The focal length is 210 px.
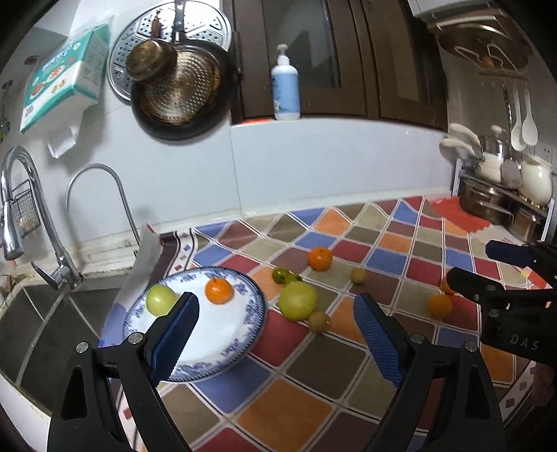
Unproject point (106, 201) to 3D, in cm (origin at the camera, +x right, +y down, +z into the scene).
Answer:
(-42.0, -8.7, 40.3)

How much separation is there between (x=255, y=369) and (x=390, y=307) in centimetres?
19.8

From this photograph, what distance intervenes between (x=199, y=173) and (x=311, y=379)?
42.7cm

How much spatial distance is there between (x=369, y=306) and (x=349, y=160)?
1.516 ft

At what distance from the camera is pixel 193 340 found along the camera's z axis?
0.24 meters

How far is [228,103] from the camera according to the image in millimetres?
362

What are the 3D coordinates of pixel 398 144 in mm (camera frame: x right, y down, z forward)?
(333, -250, 475)

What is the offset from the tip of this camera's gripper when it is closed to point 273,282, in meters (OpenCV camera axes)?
(-0.004, 0.039, 0.208)

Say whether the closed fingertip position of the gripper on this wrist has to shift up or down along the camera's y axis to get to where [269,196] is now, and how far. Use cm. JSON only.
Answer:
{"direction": "up", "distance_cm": 12.5}

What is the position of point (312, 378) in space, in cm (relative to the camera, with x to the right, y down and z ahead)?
(3.8, 15.0, 18.7)

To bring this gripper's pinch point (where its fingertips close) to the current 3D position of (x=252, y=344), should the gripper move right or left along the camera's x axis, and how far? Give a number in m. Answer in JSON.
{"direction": "left", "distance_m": 0.027}

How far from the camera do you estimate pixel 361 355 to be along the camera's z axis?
0.666 feet

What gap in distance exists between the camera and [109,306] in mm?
323

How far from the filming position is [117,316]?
0.868 feet

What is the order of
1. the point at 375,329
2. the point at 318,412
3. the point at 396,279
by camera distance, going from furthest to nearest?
1. the point at 396,279
2. the point at 318,412
3. the point at 375,329

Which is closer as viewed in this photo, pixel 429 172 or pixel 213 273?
pixel 213 273

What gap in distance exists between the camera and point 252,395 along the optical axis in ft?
0.57

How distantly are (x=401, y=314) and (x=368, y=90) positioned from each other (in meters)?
0.57

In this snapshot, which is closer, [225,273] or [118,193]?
[225,273]

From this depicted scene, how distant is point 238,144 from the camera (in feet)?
1.37

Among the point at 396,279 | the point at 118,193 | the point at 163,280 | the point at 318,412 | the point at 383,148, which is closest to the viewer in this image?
the point at 318,412

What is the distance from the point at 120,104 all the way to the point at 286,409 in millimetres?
602

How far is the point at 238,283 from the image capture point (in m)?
0.33

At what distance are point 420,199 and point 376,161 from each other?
7.64 inches

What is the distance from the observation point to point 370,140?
46.0 centimetres

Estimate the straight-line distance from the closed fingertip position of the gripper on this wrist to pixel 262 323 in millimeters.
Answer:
137

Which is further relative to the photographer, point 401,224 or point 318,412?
point 401,224
